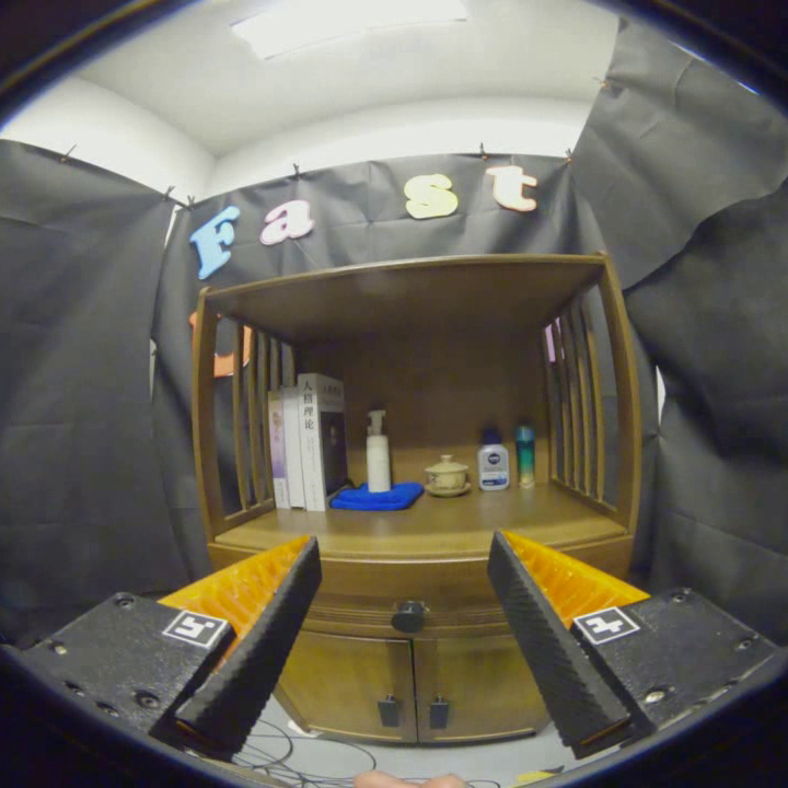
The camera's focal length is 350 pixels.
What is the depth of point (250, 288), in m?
0.421
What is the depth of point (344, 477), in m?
0.681
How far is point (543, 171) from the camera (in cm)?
103.0
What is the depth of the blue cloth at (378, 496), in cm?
61.7
